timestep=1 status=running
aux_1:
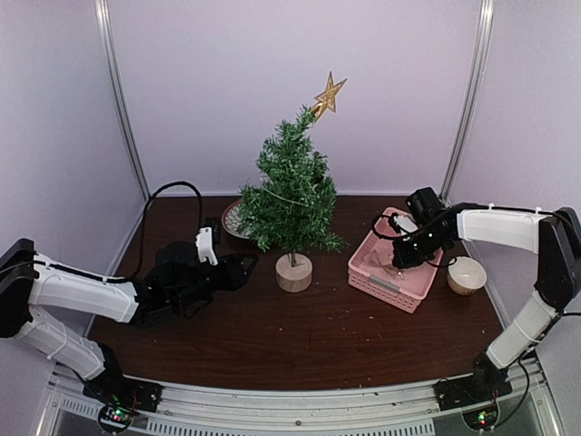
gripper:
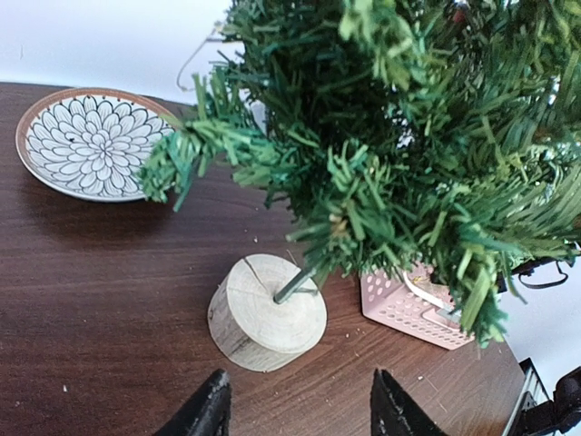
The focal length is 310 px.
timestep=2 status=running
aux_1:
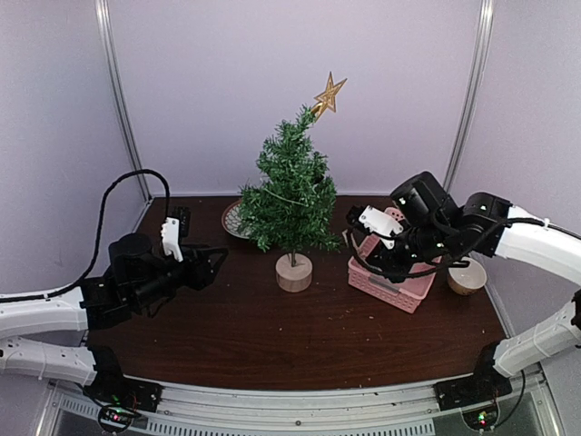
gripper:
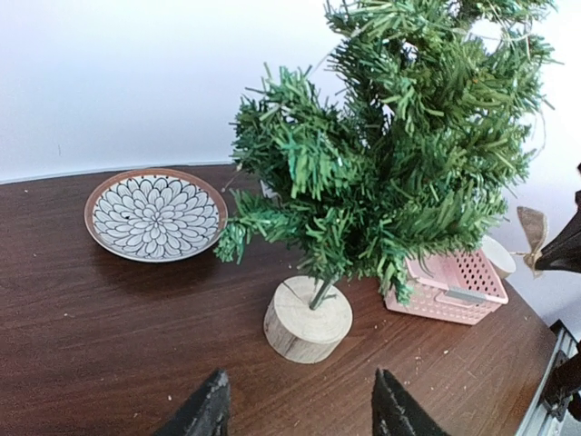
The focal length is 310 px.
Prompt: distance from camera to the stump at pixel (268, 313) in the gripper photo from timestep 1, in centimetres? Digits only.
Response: 23.1

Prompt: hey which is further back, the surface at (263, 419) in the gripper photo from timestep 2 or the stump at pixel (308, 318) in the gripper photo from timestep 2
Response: stump at pixel (308, 318) in the gripper photo from timestep 2

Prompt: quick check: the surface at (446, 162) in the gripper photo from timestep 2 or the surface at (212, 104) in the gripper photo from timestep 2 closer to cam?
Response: surface at (446, 162) in the gripper photo from timestep 2

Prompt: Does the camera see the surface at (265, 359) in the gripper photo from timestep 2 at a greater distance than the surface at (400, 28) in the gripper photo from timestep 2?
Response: Yep

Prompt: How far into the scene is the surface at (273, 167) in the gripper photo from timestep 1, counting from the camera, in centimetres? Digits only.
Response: 12.2

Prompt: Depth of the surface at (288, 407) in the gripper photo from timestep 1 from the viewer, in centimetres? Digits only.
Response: 23.4

